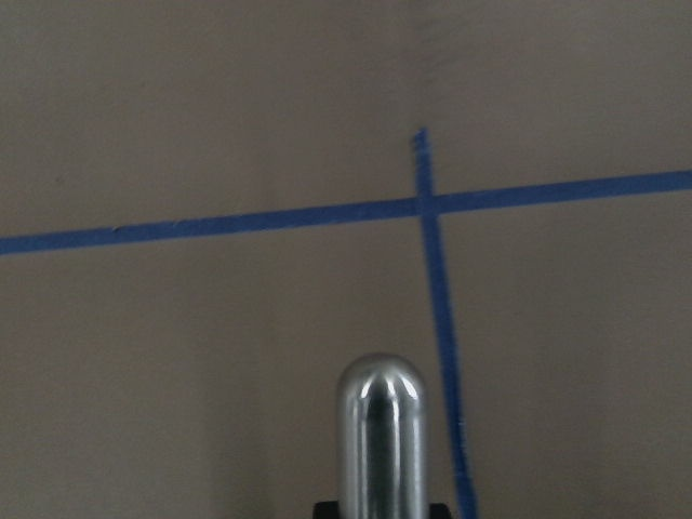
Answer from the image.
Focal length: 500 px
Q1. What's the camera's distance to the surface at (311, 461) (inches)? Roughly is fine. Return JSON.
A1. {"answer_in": 10}

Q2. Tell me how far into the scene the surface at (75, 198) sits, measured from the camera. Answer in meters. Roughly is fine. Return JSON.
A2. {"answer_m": 0.27}

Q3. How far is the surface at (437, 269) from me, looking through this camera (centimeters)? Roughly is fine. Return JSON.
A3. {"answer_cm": 26}

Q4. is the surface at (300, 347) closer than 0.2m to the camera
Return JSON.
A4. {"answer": false}

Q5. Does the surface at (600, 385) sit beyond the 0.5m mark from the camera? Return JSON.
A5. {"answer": false}

